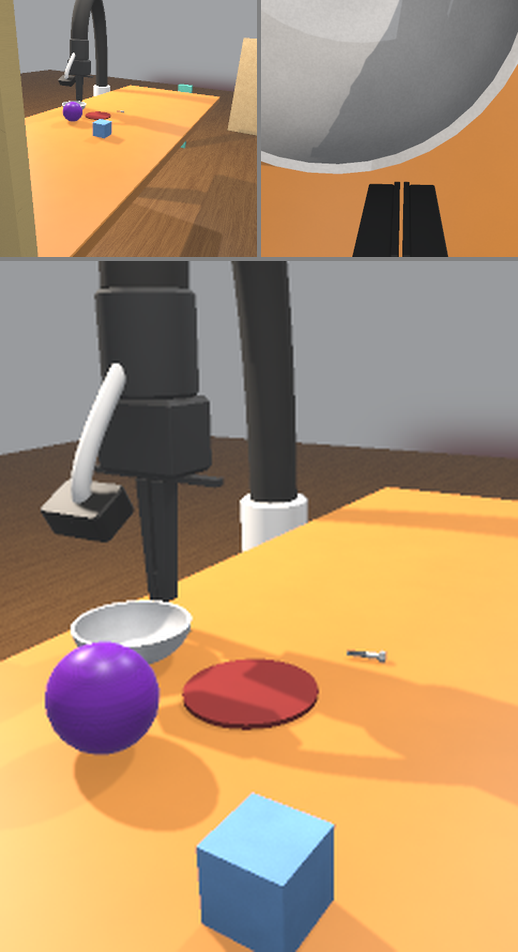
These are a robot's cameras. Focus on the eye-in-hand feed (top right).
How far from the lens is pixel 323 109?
0.340ft

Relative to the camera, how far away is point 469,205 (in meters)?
0.13

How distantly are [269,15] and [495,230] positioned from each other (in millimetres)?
108

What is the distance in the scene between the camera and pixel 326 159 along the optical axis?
9.3cm

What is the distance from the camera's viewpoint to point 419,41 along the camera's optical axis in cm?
10.0

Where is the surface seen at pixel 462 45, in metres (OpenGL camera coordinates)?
(0.019, 0.021, -0.092)

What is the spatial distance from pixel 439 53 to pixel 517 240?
8.6 cm

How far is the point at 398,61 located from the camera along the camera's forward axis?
10.2 cm

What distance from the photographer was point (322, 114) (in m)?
0.10

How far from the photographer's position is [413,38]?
0.10 meters

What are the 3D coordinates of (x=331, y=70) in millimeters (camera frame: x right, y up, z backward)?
(-16, 17, -105)

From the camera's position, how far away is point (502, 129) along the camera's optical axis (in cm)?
11.8

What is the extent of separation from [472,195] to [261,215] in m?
0.08

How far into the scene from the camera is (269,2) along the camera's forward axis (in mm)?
98

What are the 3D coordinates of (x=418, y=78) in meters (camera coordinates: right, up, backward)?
(0.008, 0.014, -0.100)
